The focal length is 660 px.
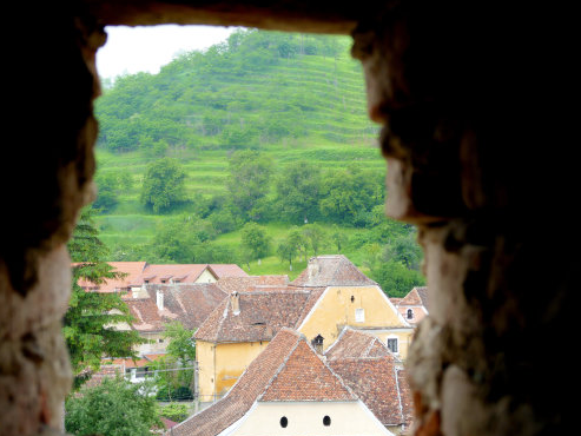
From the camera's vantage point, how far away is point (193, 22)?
10.2 feet

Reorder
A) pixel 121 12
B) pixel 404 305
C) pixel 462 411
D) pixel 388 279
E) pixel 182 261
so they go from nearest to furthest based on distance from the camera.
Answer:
1. pixel 462 411
2. pixel 121 12
3. pixel 404 305
4. pixel 388 279
5. pixel 182 261

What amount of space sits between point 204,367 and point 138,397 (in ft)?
40.3

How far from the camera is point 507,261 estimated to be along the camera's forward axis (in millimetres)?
2115

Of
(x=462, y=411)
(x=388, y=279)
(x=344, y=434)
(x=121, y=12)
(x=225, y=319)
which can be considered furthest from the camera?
(x=388, y=279)

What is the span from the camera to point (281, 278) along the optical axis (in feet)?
164

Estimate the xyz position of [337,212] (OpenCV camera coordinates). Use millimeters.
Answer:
(5593, -623, 78508)

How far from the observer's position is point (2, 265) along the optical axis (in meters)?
2.30

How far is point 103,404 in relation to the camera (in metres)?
17.9

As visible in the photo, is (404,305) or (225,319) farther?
(404,305)

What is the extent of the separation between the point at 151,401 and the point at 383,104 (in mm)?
18707

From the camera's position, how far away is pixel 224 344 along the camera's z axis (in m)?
30.6

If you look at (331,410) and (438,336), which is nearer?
(438,336)

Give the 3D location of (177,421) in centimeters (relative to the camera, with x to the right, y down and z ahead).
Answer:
(-512, 921, 2948)

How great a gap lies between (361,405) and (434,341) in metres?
16.2

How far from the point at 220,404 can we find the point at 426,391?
18708 millimetres

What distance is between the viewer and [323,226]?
7816 cm

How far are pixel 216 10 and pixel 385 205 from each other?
1.16m

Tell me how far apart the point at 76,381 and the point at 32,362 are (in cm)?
1437

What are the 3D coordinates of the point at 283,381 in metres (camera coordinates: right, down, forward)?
(-0.20, 4.65, 18.67)

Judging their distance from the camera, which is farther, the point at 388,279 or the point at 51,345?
the point at 388,279

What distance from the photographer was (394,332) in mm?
33933

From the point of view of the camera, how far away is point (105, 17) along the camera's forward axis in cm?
292
